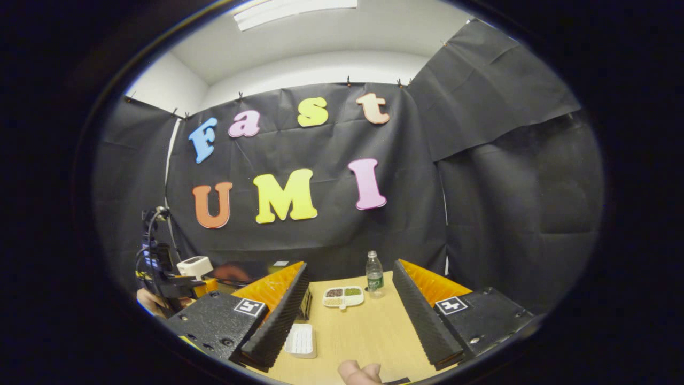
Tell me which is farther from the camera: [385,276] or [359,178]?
[359,178]

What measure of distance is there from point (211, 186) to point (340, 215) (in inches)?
32.19

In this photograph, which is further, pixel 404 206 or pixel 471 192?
pixel 404 206

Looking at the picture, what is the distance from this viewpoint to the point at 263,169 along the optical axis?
2.945 ft

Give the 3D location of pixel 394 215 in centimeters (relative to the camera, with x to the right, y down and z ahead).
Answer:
(27.0, 11.7, 89.9)

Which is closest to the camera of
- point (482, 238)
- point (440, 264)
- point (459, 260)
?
point (482, 238)

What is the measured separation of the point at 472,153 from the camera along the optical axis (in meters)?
0.59

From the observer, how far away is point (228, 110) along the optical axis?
870 mm

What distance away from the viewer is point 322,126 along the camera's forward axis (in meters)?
0.94

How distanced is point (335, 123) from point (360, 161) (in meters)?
0.32

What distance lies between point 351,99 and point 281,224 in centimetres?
98.8

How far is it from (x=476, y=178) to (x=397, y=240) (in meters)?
0.55

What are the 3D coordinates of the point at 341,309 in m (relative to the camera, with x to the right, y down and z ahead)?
(-0.010, 0.425, 0.453)

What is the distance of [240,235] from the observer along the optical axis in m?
0.82

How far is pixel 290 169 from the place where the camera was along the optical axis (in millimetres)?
909

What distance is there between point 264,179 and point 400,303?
93.8cm

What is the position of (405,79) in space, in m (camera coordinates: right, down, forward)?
(0.502, -1.080, 1.019)

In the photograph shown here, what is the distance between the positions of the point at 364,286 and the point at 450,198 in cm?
67.1

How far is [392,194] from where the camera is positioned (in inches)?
35.92

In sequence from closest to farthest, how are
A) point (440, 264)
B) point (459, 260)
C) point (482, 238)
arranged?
point (482, 238) → point (459, 260) → point (440, 264)

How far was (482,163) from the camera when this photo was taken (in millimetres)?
539

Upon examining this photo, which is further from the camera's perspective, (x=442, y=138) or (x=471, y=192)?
(x=442, y=138)

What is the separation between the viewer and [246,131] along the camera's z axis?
0.90m
